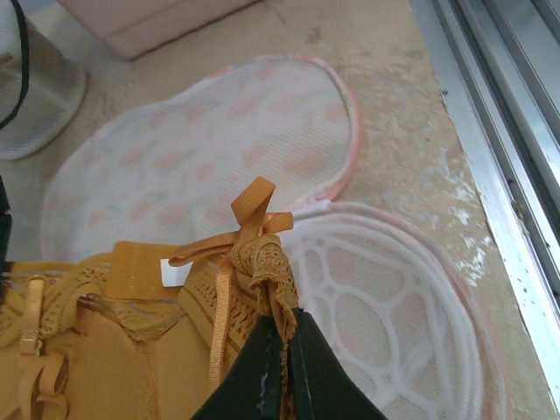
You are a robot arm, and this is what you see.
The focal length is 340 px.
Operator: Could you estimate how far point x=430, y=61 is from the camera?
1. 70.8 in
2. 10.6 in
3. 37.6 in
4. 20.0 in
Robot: 2
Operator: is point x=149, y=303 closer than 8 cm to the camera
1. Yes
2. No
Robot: 2
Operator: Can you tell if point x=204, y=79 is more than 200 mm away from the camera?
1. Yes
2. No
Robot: 1
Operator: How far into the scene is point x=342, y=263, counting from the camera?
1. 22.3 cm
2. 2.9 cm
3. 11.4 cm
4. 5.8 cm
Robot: 1
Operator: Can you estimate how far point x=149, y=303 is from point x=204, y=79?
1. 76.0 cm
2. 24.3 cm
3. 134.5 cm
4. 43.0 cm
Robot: 2
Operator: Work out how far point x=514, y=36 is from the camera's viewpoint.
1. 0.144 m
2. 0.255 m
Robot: 2
